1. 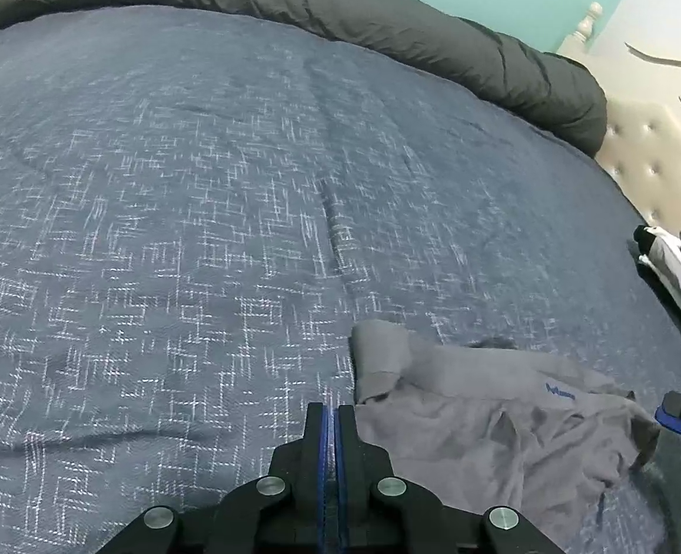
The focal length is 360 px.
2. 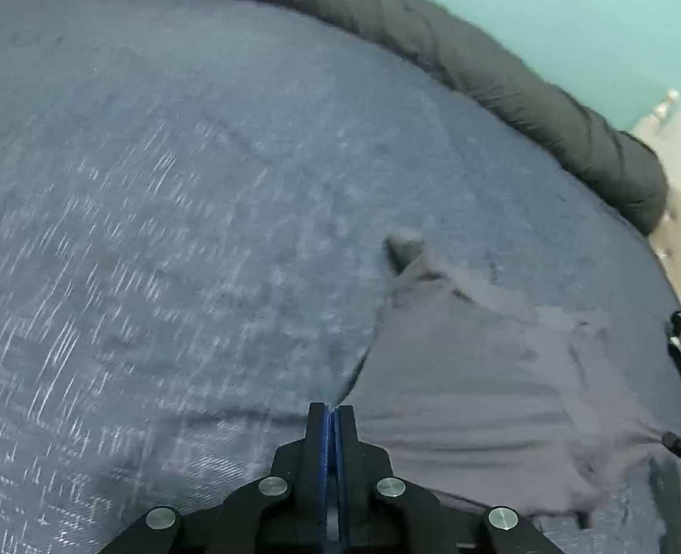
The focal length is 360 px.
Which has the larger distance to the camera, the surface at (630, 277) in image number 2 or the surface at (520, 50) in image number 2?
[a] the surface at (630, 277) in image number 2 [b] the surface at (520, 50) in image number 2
b
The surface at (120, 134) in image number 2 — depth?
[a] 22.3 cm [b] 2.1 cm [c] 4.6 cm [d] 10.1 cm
a
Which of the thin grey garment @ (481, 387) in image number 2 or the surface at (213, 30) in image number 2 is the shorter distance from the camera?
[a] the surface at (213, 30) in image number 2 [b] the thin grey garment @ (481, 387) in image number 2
b
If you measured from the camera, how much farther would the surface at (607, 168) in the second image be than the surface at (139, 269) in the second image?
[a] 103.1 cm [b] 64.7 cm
b
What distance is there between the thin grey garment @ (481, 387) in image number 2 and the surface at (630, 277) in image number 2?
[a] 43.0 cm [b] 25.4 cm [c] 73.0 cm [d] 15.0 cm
c
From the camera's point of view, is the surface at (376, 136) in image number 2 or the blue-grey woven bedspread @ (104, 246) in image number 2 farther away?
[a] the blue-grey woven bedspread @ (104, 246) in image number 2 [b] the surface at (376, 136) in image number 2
b
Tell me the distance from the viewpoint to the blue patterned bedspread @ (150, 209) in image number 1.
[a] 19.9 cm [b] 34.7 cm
a
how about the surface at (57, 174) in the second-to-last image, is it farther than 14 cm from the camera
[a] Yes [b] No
a
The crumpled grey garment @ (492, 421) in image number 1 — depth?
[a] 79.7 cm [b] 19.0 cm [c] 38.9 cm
b
